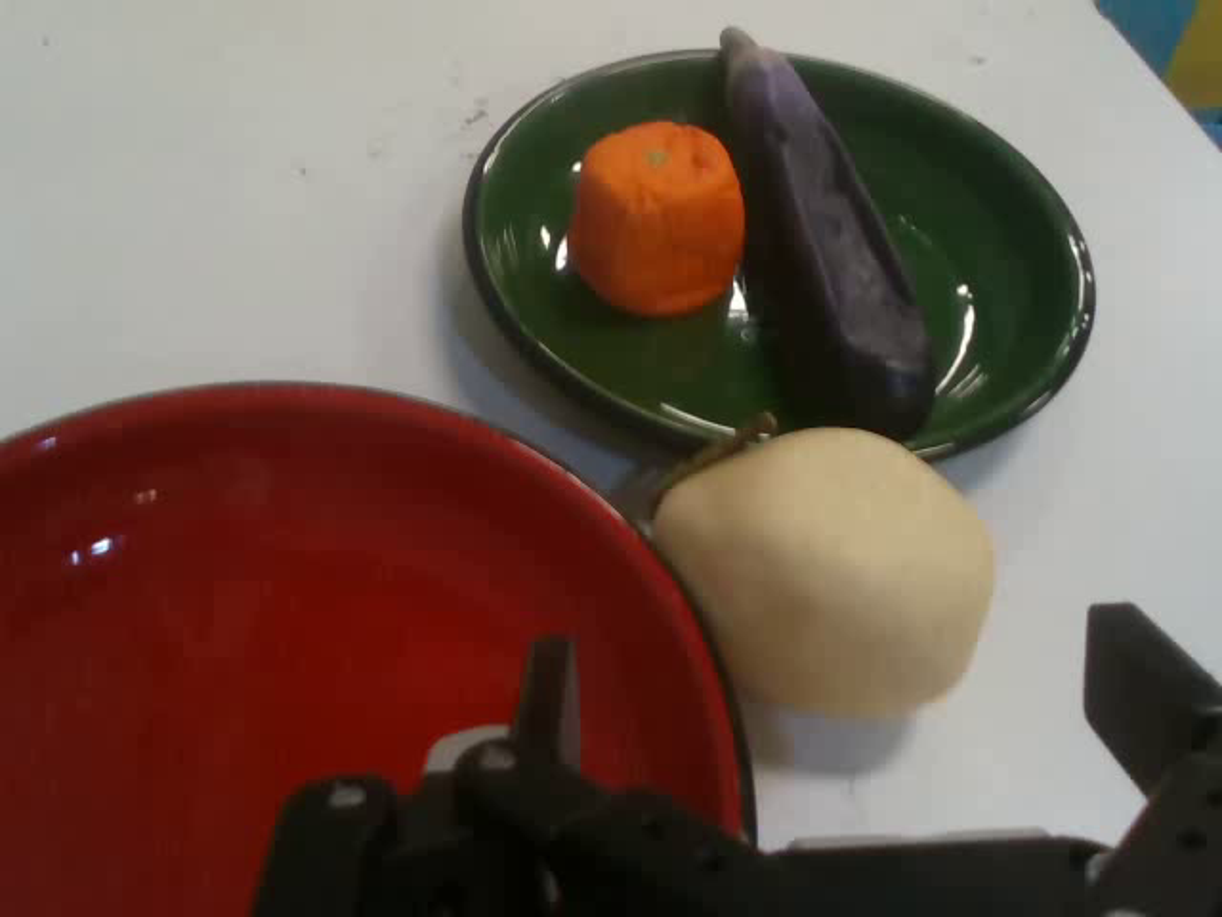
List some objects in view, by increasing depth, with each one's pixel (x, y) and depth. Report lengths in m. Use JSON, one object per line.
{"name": "beige pear", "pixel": [831, 570], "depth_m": 0.290}
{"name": "red bowl", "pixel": [218, 602], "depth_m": 0.328}
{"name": "purple eggplant", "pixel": [823, 270], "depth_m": 0.385}
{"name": "orange persimmon", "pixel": [657, 224], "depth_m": 0.392}
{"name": "green plate", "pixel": [997, 264], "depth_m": 0.440}

